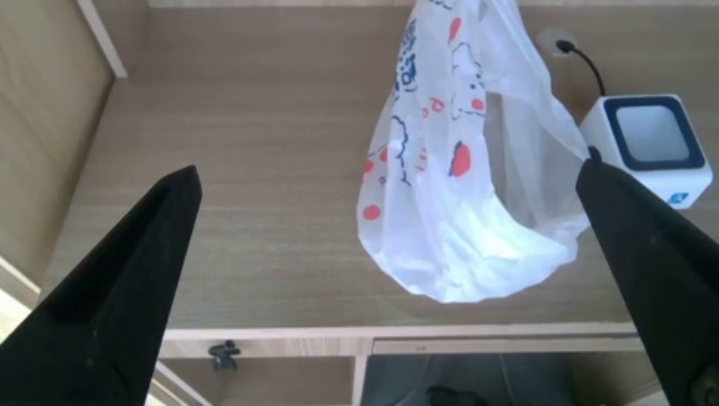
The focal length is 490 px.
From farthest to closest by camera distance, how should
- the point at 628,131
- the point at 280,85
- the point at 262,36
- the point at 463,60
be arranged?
the point at 262,36
the point at 280,85
the point at 628,131
the point at 463,60

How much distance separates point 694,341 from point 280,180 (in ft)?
1.54

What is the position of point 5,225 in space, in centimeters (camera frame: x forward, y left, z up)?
(43.7, 32.5, -2.1)

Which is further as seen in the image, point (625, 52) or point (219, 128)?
point (625, 52)

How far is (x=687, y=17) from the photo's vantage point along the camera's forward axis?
0.72m

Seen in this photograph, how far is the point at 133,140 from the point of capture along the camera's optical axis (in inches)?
21.76

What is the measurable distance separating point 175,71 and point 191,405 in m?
0.71

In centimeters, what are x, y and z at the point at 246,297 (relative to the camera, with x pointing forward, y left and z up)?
(45.6, 10.6, -8.8)

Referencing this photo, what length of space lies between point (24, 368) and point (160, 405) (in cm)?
94.3

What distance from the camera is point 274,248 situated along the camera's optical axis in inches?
19.10

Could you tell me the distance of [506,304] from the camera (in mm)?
465

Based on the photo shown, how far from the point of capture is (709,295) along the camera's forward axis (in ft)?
0.28

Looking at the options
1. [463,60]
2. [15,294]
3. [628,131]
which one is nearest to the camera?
[463,60]

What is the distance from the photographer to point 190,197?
117 mm

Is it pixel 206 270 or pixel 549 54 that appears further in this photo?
pixel 549 54

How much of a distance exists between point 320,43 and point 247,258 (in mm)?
327

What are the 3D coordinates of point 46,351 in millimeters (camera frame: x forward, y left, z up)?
(73, 48, -23)

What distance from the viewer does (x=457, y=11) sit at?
460mm

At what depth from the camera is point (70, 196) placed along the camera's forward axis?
53.5 cm

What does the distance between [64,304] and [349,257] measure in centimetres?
40.7

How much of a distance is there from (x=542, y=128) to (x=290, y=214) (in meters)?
0.29

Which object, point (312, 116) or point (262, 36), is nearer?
point (312, 116)

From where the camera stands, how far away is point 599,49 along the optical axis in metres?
0.68
